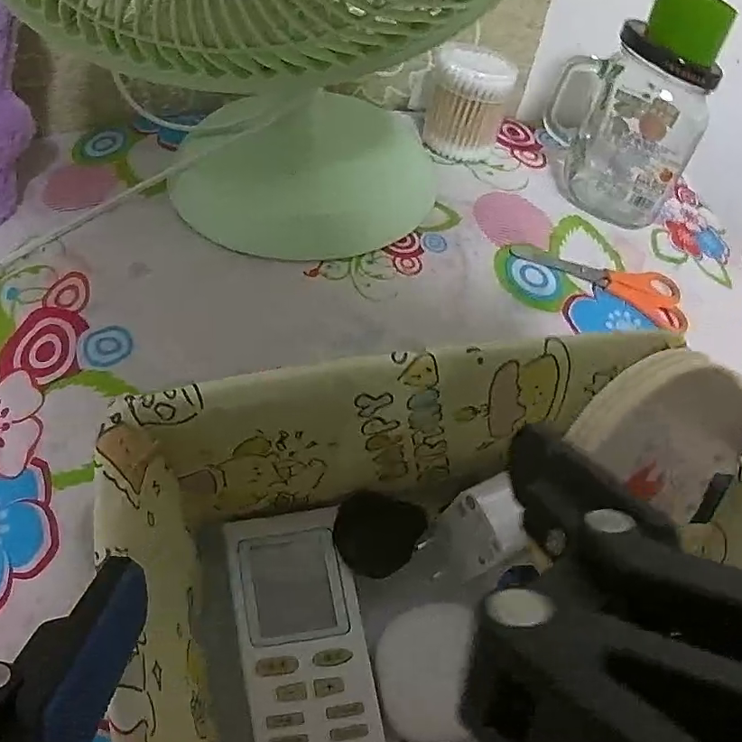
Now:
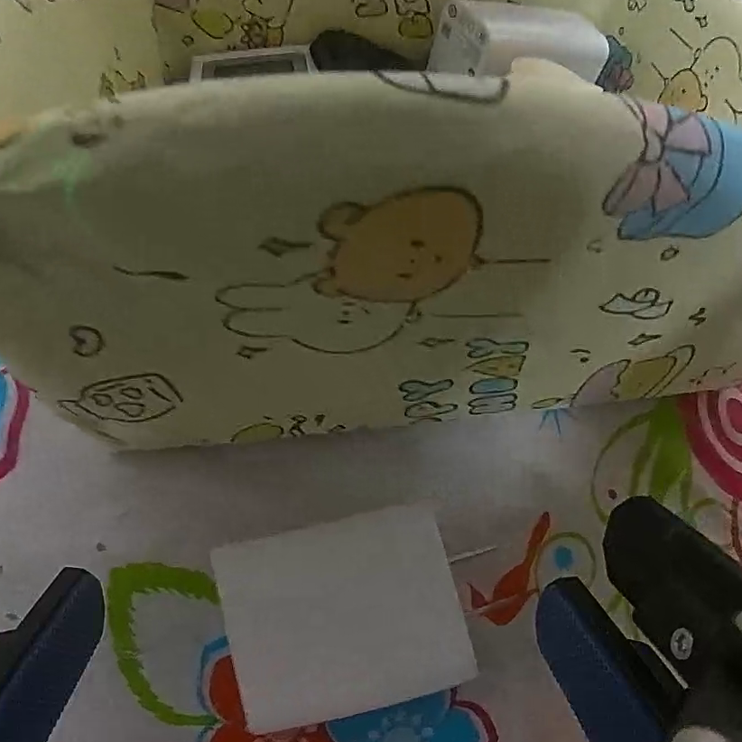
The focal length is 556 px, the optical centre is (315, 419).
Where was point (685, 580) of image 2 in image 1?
on the gripper
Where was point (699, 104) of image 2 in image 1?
hidden
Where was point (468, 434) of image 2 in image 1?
out of view
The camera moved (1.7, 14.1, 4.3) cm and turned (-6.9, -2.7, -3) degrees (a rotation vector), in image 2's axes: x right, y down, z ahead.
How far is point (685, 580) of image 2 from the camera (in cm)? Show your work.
Match in image 1: it moves with the camera, so can't triangulate
Depth by eye ≈ 7.0 cm
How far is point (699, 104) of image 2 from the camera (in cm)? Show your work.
Match in image 1: hidden, so can't triangulate
Depth by eye ≈ 12.3 cm
